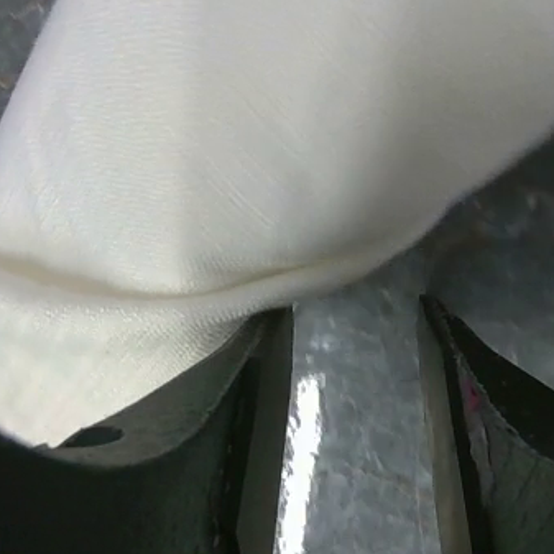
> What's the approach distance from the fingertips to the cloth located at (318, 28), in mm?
31 mm.
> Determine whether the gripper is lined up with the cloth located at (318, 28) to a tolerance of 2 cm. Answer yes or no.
No.
